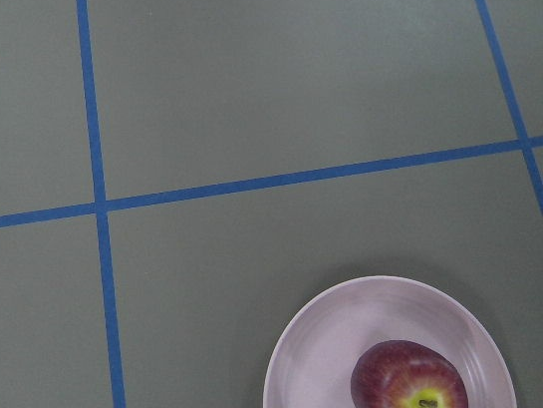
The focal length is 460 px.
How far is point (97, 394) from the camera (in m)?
0.388
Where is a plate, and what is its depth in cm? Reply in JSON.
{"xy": [358, 313], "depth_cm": 40.0}
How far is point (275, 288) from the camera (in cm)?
41.0
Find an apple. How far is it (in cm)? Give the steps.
Position in the image: (400, 373)
Edges: (352, 374), (458, 374)
Span in pixels = 458 − 352 = 106 px
True span ≈ 7.5 cm
Distance from the camera = focal length × true span ÷ span in pixels = 460 × 7.5 ÷ 106 = 32.5 cm
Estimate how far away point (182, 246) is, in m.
0.417
